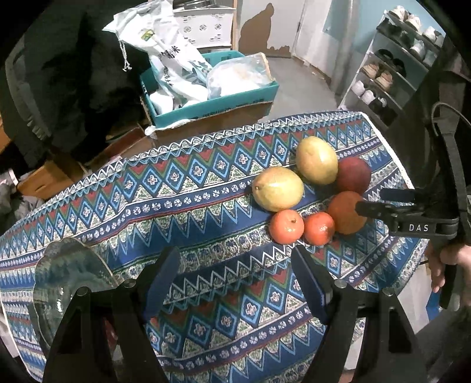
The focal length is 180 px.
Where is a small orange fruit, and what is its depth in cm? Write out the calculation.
Location: (287, 224)
Edge pixels: (286, 209), (286, 244)
Size in the image = 244 - 209 = 35 px
Actual size ≈ 4.4 cm
Depth = focal length · actual size / size in the image = 180 · 4.4 / 35 = 22.6 cm
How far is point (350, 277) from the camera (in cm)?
21.9
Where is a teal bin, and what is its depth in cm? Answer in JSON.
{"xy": [221, 104], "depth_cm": 39.1}
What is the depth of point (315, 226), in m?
0.221
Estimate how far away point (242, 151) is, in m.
0.282
